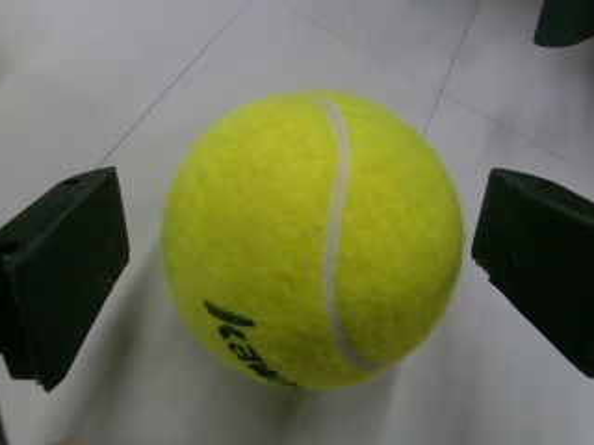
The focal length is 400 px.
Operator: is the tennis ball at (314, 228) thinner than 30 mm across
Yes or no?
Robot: No
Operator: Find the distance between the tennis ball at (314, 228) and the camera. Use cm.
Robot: About 6.4 cm
